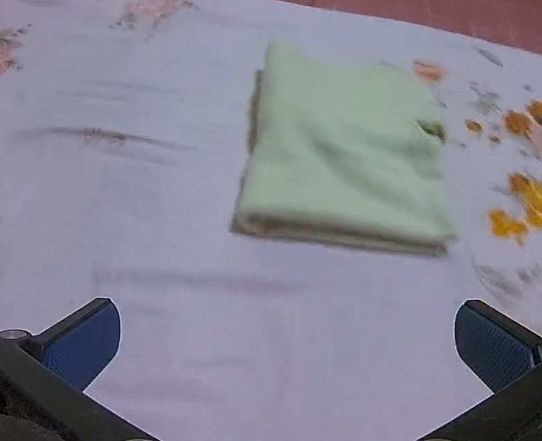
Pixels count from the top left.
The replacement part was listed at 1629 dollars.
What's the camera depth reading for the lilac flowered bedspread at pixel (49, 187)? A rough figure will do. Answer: 16 inches
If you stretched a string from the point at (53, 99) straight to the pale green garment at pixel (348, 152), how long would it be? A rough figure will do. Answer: 12 inches
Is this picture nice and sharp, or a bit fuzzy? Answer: A bit fuzzy
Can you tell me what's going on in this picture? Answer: A folded pale green cloth lies on a light purple sheet with a floral pattern, with two gripper fingers showing at the lower edges.
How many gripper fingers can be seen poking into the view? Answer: There are two gripper fingers.
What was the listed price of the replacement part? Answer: 1629 dollars
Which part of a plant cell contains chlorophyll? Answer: The chloroplast
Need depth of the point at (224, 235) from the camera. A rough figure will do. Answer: 16 inches
